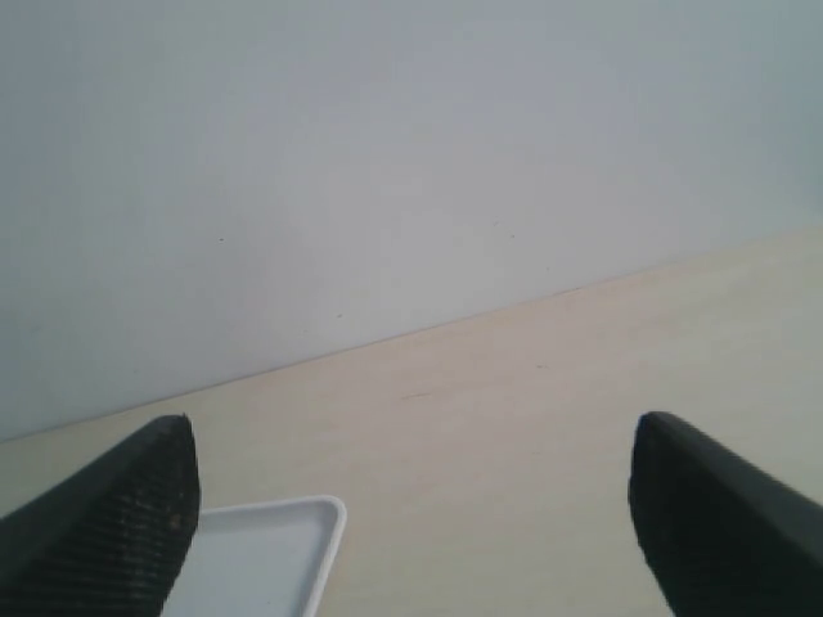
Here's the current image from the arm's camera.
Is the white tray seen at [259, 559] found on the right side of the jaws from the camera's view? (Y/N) N.
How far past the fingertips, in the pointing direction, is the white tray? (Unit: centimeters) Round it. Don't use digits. Twenty-five centimetres.
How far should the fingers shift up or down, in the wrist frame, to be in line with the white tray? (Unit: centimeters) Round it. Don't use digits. Down: twenty-seven centimetres.
